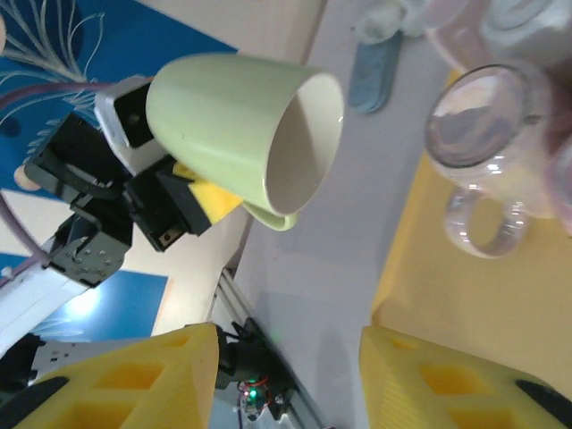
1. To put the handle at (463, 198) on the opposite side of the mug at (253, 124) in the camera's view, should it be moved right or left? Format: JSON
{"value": "left"}
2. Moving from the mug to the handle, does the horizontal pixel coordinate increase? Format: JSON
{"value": "yes"}
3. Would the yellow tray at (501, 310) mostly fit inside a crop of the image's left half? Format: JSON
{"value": "no"}
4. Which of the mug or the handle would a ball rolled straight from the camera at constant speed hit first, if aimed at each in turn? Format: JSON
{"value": "the mug"}
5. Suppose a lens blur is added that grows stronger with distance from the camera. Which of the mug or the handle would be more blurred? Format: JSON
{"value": "the handle"}
